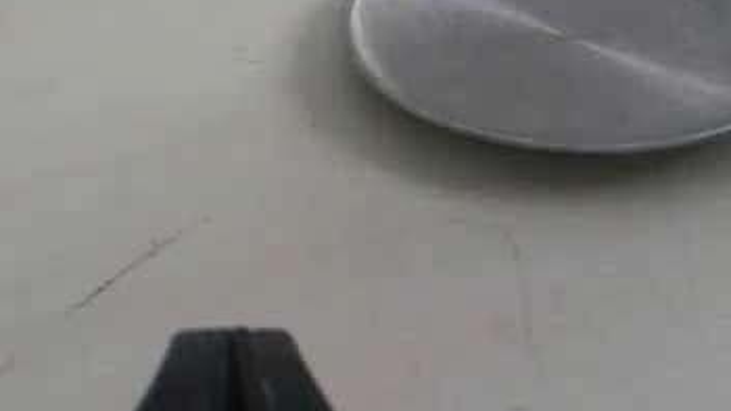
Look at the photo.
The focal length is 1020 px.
Question: Where is the plate @ [587, 21] left-right relative to the gripper fingers, and how far?
Options: 6.4 inches left | 6.4 inches right
Answer: 6.4 inches right

Question: How far is the plate @ [587, 21] beyond where the jaws currently end, along the gripper axis?
Options: 14.0 inches | 9.1 inches
Answer: 14.0 inches

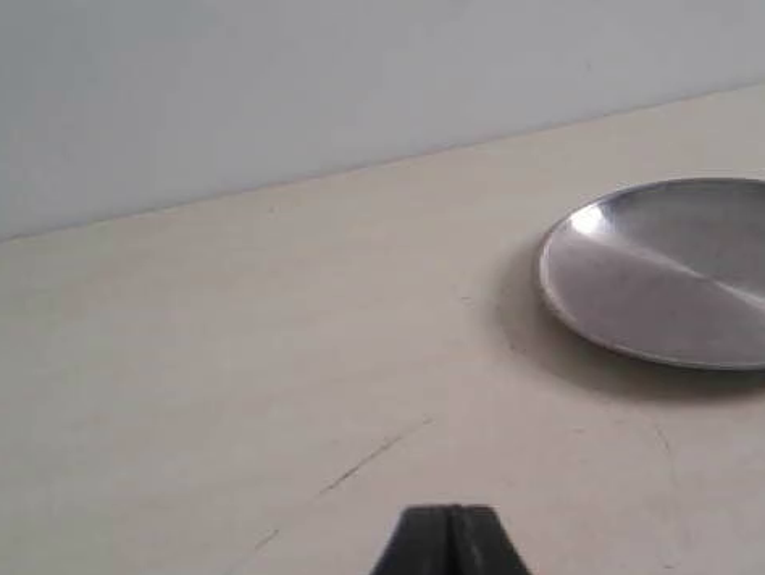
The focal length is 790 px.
Question: Where is the plate @ [723, 257] left-right relative to the gripper fingers, and how far?
Options: 6.5 inches right | 6.5 inches left
Answer: 6.5 inches right

Question: How far is the plate @ [723, 257] beyond where the jaws currently end, along the gripper axis?
Options: 6.2 inches | 14.4 inches | 9.4 inches | 22.0 inches
Answer: 14.4 inches

